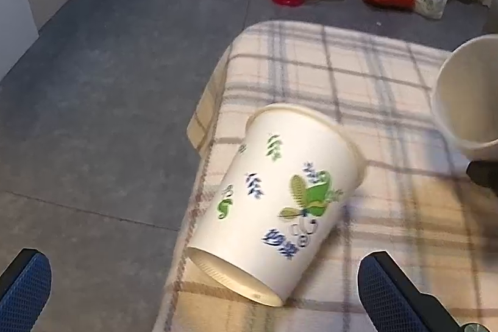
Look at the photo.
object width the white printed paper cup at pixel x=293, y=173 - 5.6cm.
